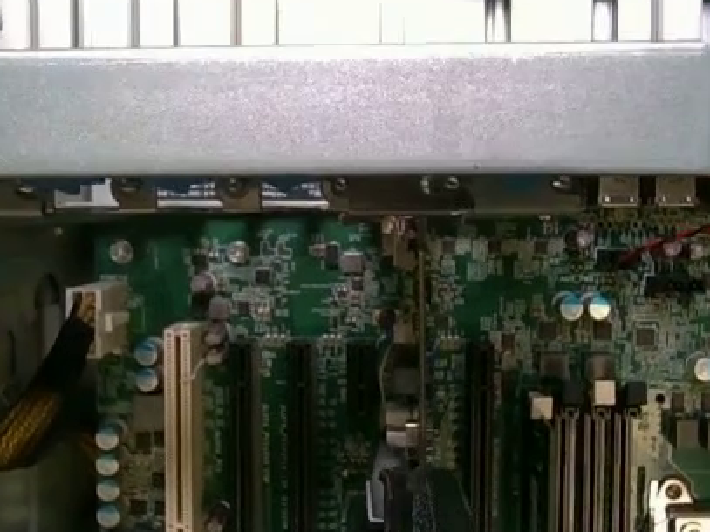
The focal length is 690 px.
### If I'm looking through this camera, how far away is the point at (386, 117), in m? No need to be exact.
roughly 0.09 m

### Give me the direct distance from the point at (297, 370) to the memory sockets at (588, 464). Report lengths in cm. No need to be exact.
roughly 11 cm

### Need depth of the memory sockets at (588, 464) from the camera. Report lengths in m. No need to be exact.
roughly 0.24 m

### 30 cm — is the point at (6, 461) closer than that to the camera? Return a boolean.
true

